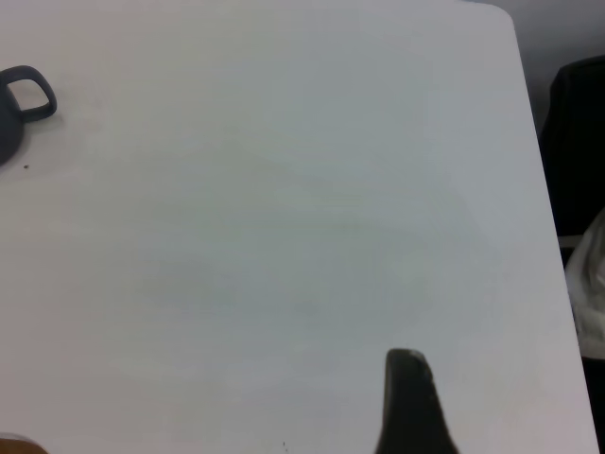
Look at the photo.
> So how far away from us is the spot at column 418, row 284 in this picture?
around 50.2 centimeters
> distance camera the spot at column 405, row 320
around 48.4 centimeters
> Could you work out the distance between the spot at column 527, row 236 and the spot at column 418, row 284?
around 11.9 centimeters
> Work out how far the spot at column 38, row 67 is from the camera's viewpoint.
around 59.8 centimeters
